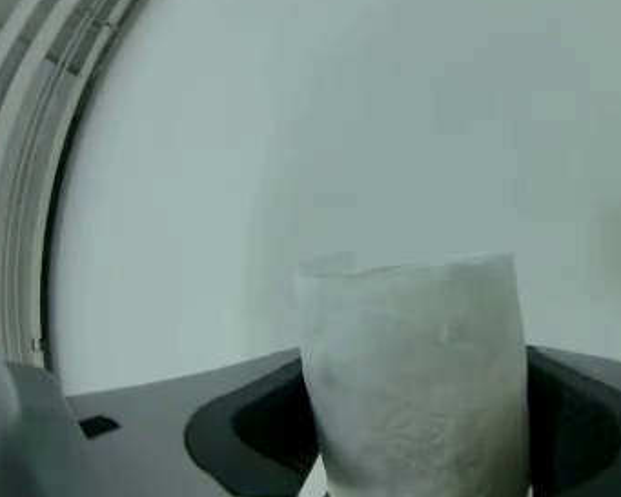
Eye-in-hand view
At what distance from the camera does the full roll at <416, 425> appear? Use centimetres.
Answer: It's 7.0 centimetres away.
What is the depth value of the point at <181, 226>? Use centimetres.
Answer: The point at <181, 226> sits about 40.4 centimetres away.
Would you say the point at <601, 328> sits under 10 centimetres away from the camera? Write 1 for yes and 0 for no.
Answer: 0
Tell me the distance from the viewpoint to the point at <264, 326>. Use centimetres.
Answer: I'd say 29.7 centimetres.
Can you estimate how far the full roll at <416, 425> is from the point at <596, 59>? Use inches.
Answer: Close to 12.6 inches.
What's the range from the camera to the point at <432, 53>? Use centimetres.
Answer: About 21.8 centimetres from the camera.
